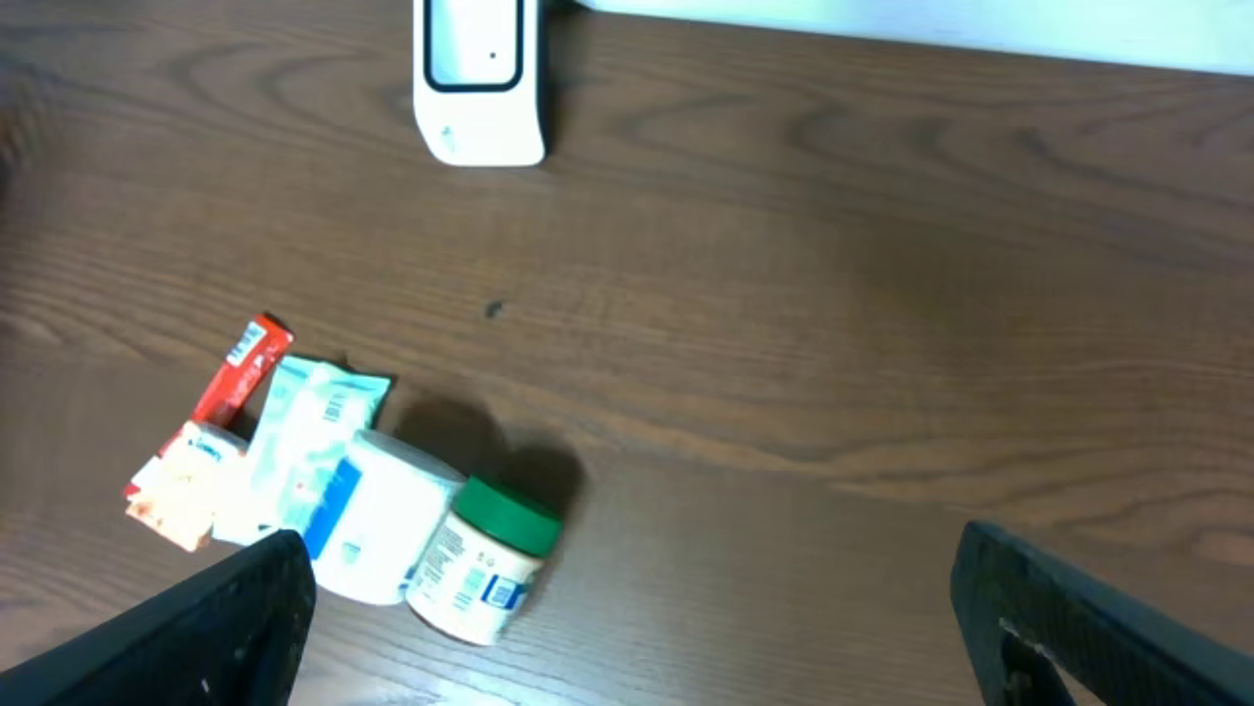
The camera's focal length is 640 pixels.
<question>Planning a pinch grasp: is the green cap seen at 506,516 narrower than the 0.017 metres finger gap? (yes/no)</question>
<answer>no</answer>
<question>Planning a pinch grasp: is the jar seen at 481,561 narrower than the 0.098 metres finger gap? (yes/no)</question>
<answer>yes</answer>
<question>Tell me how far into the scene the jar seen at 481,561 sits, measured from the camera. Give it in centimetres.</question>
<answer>36.5 centimetres</answer>
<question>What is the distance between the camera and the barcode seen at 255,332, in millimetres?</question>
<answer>475 millimetres</answer>
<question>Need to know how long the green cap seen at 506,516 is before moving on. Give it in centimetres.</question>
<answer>6.5 centimetres</answer>
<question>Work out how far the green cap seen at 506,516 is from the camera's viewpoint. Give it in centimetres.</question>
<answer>37.2 centimetres</answer>
